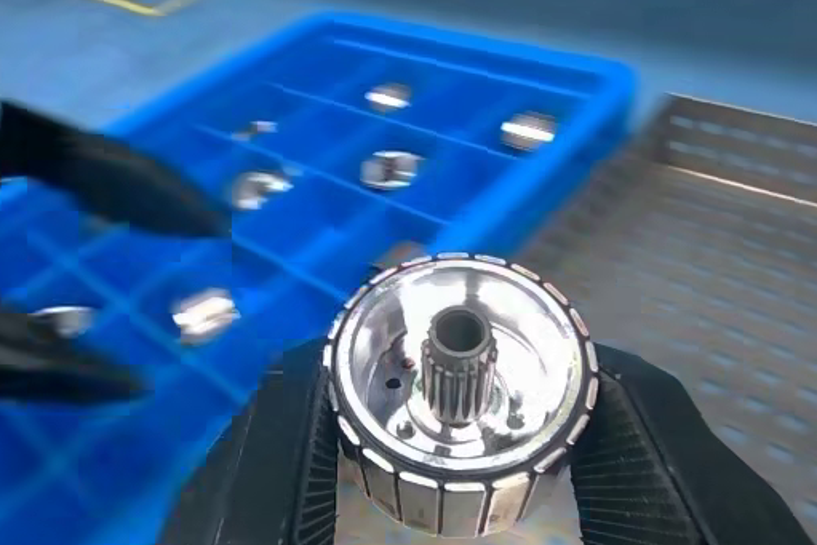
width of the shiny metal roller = 3.5 cm
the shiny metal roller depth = 7.9 cm
